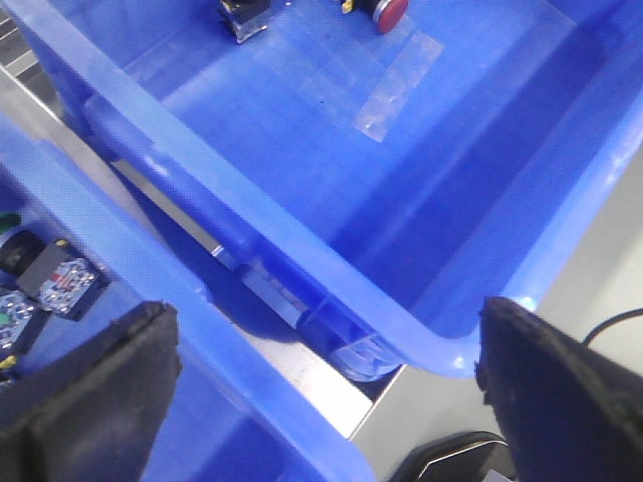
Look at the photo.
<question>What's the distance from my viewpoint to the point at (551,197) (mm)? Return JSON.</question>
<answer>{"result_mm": 263}</answer>
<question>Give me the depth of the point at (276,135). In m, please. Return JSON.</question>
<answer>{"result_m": 0.407}</answer>
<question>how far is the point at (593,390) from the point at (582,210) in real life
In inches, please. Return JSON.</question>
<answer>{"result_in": 7.3}</answer>
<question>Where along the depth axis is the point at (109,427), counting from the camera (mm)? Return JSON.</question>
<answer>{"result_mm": 81}</answer>
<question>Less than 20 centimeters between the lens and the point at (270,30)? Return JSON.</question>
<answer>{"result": false}</answer>
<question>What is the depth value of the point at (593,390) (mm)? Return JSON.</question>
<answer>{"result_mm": 72}</answer>
